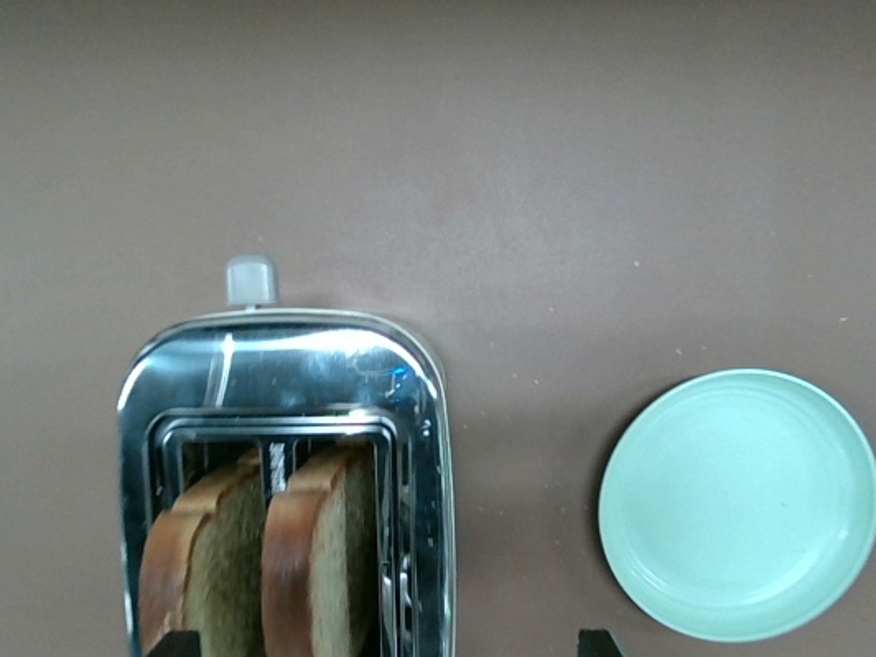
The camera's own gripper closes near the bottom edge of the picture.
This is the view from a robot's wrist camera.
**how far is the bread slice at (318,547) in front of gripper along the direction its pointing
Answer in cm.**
Estimated 10 centimetres.

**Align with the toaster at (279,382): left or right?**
That's left.

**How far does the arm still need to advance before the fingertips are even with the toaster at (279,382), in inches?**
Around 5 inches to go.

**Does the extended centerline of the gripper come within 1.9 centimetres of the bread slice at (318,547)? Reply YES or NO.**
NO

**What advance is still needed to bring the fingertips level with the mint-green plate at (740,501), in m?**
Roughly 0.30 metres ahead of the tips.

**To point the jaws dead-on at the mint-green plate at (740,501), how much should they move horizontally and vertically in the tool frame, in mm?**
Move 239 millimetres right and 38 millimetres down.

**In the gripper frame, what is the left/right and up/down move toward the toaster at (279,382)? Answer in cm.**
Shift 6 centimetres left and 6 centimetres up.

